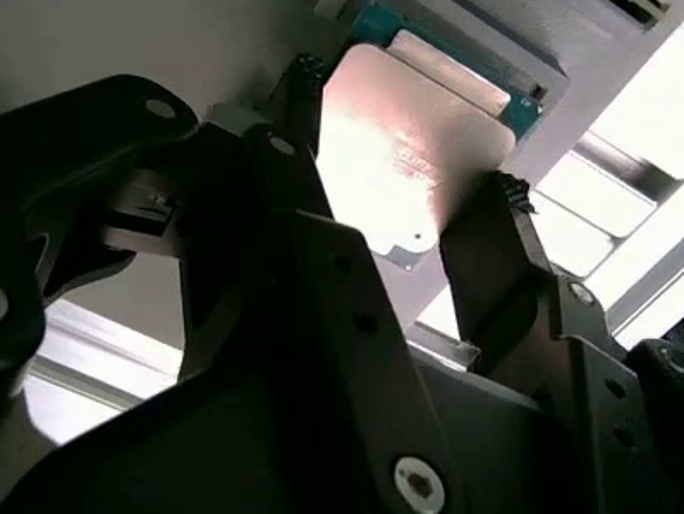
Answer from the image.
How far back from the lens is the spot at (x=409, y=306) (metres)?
0.204
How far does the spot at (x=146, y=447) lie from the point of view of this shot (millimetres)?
65
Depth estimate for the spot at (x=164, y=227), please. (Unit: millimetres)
106
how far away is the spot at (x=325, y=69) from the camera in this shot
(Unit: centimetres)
13.6
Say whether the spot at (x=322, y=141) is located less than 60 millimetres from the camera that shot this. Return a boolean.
False
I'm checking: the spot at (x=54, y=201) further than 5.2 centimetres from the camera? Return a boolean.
True
